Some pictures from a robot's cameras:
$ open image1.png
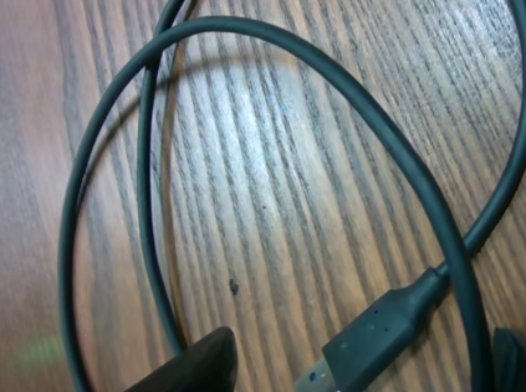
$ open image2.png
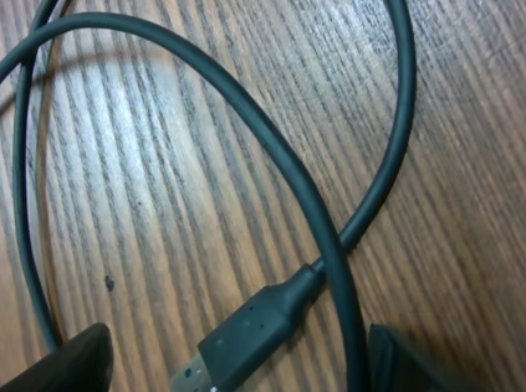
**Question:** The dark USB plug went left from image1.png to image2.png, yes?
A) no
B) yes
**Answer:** B)

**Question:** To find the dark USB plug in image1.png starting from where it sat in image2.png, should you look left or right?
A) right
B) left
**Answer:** A)

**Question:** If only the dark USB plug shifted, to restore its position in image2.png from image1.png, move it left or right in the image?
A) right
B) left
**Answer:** B)

